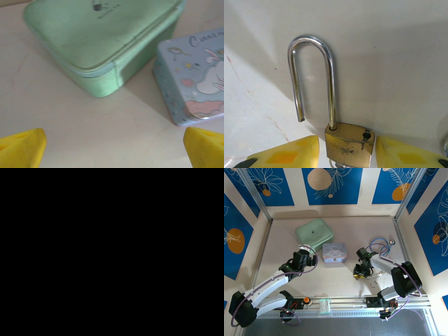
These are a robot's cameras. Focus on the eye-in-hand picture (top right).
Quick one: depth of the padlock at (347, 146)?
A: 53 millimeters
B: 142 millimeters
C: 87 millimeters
C

